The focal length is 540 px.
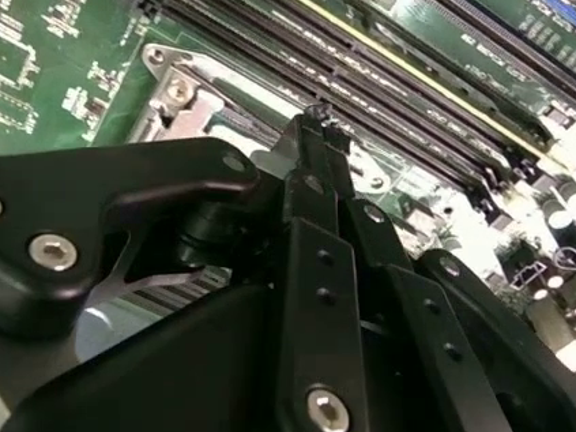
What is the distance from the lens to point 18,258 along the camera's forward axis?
0.07 metres

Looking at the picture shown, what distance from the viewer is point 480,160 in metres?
0.20

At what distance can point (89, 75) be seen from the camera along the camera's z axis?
0.606ft

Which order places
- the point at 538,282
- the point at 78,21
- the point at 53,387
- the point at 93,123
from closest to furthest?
the point at 53,387 < the point at 78,21 < the point at 93,123 < the point at 538,282

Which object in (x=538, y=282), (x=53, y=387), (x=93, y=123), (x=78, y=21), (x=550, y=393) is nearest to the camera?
(x=53, y=387)

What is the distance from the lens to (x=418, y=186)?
0.692ft

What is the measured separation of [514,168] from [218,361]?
148mm

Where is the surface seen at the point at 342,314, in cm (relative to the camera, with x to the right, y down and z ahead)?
(0.8, 1.5, 8.4)

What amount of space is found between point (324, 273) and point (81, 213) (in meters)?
0.04

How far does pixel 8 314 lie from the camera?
0.227 ft

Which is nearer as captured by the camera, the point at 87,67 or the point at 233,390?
the point at 233,390

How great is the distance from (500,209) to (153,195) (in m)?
0.14

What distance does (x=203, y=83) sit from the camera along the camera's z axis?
0.18m

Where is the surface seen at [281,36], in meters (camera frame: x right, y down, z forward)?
(-0.002, -0.059, 0.172)

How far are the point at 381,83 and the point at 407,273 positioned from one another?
10.0 cm

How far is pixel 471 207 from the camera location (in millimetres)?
216

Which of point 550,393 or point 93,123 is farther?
point 93,123

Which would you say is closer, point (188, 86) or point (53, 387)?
point (53, 387)

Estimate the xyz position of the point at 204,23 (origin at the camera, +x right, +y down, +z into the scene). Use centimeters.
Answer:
(-2.7, -6.1, 16.8)

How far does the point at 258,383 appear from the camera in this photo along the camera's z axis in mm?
74

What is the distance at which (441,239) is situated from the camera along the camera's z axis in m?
0.23

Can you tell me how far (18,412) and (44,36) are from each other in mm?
154
